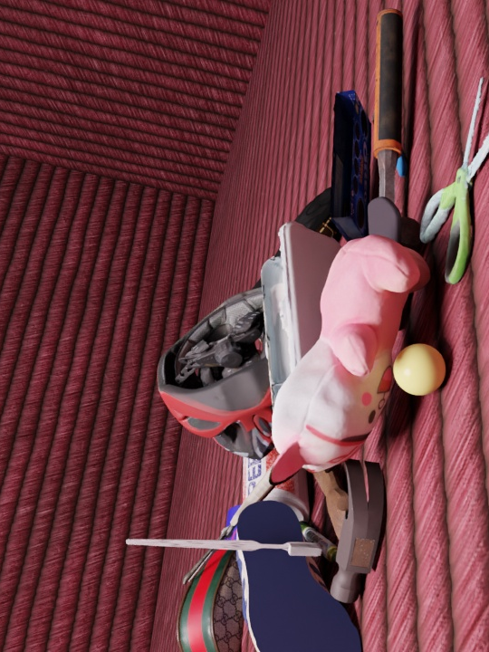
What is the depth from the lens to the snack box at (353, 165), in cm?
93.7
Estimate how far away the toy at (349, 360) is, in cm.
68.6
